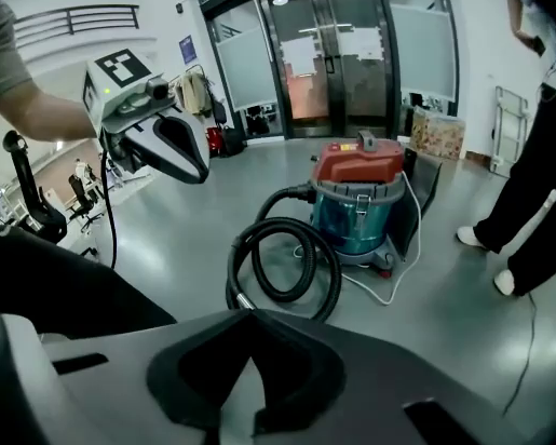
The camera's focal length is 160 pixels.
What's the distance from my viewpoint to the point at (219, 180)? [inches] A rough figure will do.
Roughly 66 in.

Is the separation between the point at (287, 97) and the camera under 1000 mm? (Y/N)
N

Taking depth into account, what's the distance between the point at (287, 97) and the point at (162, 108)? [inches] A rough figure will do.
roughly 110 in

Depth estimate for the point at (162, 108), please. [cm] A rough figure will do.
Roughly 15 cm from the viewpoint.

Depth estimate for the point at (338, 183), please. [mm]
It's 480 mm away.

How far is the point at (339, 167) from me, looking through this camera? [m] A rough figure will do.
Maybe 0.46 m.

